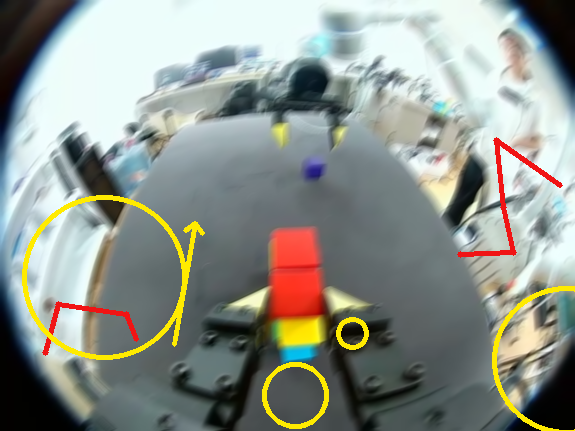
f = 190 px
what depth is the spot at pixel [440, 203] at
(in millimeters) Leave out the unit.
1508

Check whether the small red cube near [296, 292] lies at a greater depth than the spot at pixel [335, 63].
Nope

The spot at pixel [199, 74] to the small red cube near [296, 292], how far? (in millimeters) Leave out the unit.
2672

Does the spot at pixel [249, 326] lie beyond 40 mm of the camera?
Yep

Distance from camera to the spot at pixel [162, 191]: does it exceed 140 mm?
Yep

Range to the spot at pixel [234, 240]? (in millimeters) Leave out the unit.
266

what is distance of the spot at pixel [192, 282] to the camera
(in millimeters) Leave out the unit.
217

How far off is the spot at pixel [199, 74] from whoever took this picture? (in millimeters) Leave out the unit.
1602

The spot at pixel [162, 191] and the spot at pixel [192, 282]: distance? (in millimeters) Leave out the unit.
233

